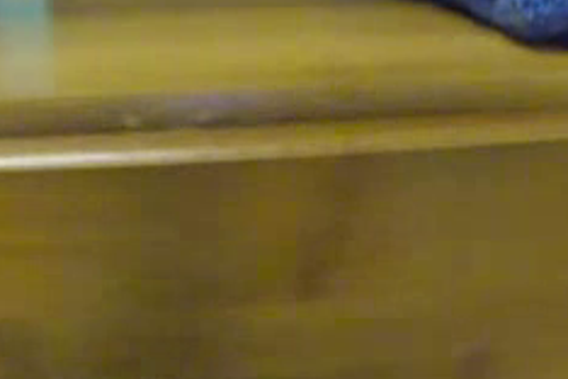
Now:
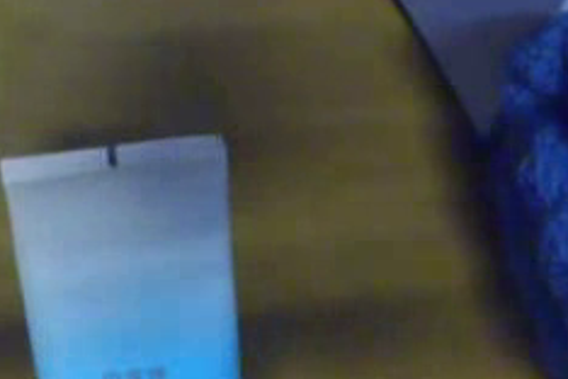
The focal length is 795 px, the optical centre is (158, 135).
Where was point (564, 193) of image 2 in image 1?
out of view
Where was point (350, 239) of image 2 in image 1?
out of view
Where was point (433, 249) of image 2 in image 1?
out of view
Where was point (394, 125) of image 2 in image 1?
out of view
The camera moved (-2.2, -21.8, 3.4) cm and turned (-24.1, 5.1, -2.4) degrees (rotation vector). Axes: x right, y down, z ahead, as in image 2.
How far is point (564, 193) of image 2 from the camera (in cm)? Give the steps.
Same point in image 1: out of view, so can't triangulate
Estimated depth ≈ 17.7 cm
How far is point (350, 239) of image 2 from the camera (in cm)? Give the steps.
Same point in image 1: out of view, so can't triangulate
Estimated depth ≈ 22.1 cm
